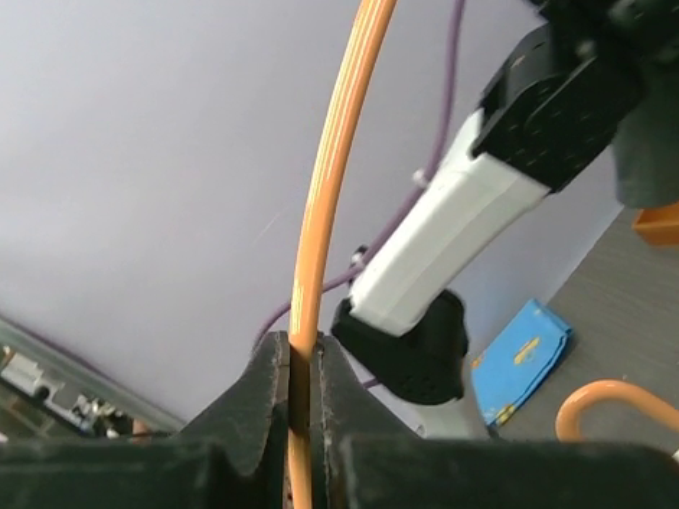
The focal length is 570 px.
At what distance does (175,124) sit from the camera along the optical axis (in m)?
0.796

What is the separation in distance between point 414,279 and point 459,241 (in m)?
0.050

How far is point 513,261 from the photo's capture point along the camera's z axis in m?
0.975

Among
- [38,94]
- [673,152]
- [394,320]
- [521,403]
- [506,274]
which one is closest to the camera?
[673,152]

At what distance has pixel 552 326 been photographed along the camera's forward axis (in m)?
0.874

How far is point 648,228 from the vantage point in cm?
80.8

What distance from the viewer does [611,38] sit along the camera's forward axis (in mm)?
276

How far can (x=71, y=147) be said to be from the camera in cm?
76.4

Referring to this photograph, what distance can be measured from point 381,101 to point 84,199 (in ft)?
1.513

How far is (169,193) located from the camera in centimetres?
81.2

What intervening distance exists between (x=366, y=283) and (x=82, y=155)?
1.741ft

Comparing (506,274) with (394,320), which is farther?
(506,274)

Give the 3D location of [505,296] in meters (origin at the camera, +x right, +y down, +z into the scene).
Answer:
(0.285, 0.073, 0.988)

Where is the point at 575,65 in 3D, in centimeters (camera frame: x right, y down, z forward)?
(11.4, -9.1, 28.3)

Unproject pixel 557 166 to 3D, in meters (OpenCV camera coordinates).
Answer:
(0.117, -0.047, 0.314)

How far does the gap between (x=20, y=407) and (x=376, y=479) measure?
75.5cm

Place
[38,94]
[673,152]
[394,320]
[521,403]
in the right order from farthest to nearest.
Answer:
[521,403]
[38,94]
[394,320]
[673,152]

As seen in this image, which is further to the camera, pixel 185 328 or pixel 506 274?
pixel 506 274

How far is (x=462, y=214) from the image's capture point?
0.359 m

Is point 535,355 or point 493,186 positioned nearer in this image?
point 493,186

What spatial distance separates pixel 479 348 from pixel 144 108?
672 mm

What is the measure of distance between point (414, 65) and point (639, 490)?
0.904 metres

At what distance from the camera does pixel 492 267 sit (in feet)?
3.186
